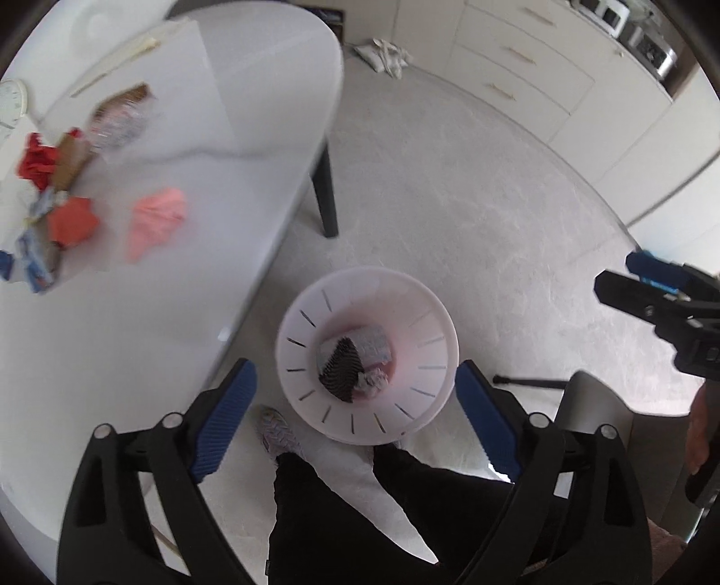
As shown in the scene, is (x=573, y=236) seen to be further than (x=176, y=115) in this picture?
Yes

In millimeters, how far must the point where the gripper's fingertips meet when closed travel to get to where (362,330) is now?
441

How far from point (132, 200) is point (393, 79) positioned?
1746mm

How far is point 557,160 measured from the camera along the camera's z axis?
1243 mm

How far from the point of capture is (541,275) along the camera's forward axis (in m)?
1.016

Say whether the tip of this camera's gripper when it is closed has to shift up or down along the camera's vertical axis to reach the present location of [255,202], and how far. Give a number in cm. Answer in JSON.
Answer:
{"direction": "up", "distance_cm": 9.5}

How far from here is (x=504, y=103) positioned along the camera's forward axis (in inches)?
47.61

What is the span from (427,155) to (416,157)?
0.191ft

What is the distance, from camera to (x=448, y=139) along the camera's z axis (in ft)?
3.904

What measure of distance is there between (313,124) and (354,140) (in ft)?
3.623

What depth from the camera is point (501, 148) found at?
1212mm

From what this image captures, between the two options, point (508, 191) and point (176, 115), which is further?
point (508, 191)

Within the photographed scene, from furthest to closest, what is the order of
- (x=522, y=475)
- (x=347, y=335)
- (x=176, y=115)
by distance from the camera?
(x=347, y=335)
(x=176, y=115)
(x=522, y=475)

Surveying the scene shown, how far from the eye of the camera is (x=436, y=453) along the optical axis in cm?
80.6

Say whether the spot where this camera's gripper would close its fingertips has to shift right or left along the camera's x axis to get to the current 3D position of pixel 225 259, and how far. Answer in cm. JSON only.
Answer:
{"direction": "left", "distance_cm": 8.0}

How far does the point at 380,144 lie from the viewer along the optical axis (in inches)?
44.98

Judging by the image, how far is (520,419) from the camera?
6.8 centimetres

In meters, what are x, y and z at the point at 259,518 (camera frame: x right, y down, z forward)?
(-0.340, 0.808, 0.703)

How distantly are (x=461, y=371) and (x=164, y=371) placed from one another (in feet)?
0.538

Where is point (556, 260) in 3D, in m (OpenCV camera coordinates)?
(0.945, -0.150, 1.046)

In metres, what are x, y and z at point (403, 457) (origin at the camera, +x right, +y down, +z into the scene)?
(0.131, 0.439, 0.640)

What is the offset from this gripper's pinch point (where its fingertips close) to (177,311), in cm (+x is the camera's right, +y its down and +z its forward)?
(-11.0, -2.3, 1.7)

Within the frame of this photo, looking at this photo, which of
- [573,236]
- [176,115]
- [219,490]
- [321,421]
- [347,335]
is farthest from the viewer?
[573,236]

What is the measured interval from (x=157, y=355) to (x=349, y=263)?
85.1 centimetres

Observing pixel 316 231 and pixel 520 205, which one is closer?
pixel 316 231

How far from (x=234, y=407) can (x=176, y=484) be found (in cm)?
4.4

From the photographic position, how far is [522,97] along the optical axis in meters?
1.085
